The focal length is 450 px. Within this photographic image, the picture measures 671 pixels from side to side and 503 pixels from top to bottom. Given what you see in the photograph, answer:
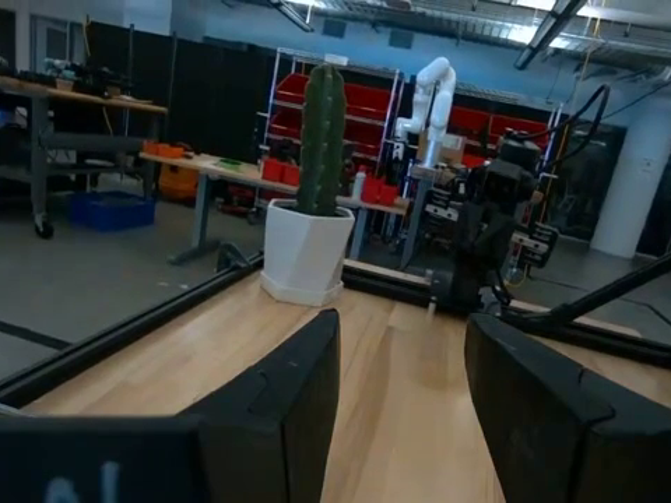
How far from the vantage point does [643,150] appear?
16.211 feet

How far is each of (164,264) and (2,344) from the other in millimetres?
1393

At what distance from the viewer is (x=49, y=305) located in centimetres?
255.1

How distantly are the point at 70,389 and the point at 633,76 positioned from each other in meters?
6.035

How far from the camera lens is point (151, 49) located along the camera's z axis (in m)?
4.842

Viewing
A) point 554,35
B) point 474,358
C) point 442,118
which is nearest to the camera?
point 474,358

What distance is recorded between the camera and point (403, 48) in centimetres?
533.3

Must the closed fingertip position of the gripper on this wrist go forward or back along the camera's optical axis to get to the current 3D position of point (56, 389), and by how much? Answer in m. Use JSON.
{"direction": "forward", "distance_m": 0.297}

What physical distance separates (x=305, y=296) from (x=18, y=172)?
371.2 centimetres

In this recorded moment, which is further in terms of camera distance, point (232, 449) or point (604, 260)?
point (604, 260)

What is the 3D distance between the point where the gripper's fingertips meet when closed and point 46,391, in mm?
403

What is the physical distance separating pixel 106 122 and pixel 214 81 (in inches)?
49.33

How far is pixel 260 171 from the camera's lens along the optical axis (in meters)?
3.213

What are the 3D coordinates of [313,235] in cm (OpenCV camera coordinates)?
(-3.0, -2.3, 66.5)

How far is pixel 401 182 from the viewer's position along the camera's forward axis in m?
2.779

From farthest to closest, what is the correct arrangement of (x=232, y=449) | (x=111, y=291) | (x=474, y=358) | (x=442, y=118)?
(x=111, y=291), (x=442, y=118), (x=474, y=358), (x=232, y=449)

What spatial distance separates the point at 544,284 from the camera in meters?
3.993

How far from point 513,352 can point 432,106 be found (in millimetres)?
2565

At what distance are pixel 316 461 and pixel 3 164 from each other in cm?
449.9

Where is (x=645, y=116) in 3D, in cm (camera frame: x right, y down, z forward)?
(355.1, -155.0, 490.7)

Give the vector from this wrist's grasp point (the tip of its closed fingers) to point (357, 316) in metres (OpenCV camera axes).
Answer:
(0.016, 0.080, 0.587)

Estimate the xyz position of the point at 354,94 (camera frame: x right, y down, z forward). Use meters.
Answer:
(0.182, -1.455, 4.198)

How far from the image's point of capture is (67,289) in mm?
2785

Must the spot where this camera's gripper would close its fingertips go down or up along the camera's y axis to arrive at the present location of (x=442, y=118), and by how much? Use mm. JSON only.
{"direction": "up", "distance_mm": 746}

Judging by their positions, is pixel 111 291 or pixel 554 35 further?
pixel 554 35

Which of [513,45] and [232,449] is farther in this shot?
[513,45]

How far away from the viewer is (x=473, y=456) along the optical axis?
0.409 metres
